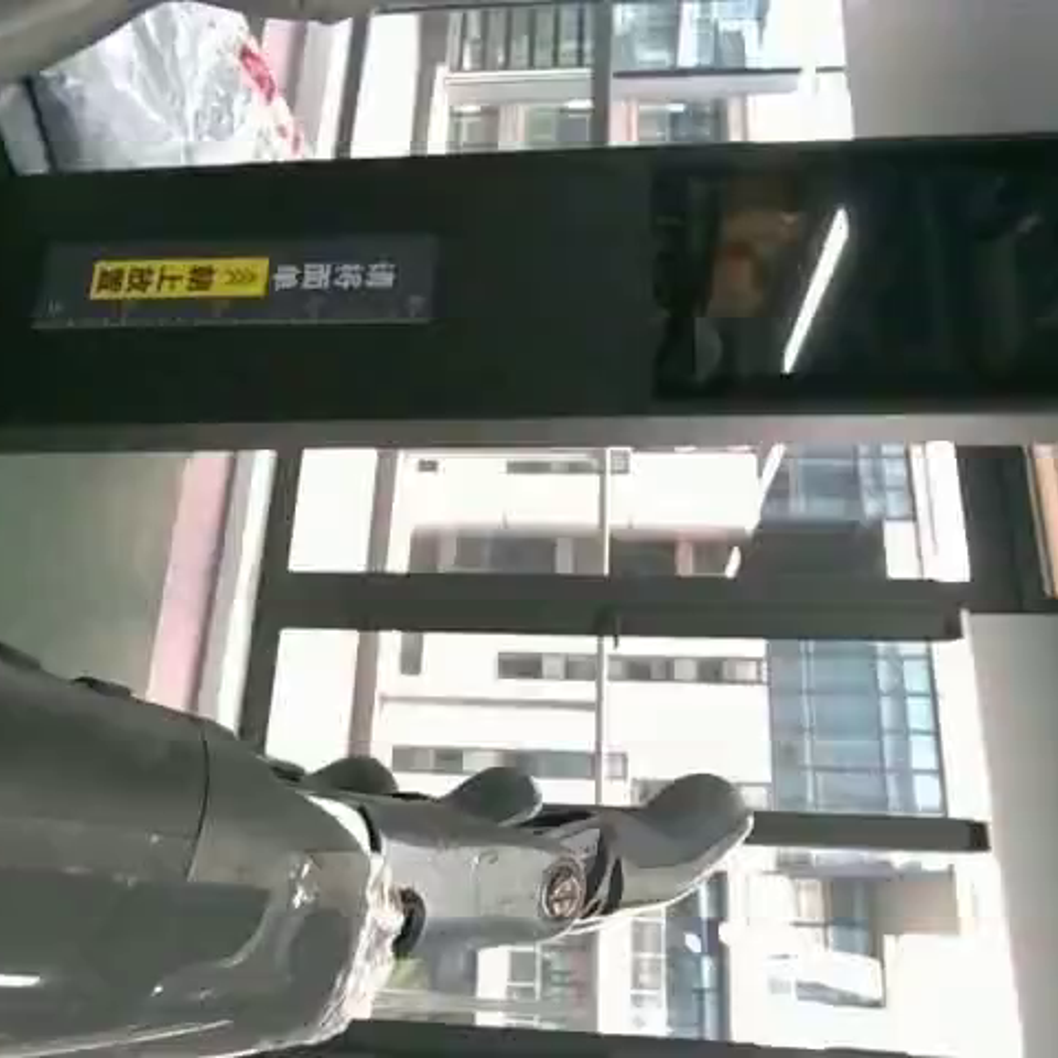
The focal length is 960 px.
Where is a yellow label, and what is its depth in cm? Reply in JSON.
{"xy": [197, 276], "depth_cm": 46.9}
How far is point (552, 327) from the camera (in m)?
0.440
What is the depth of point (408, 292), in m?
0.453
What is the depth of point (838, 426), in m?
0.422
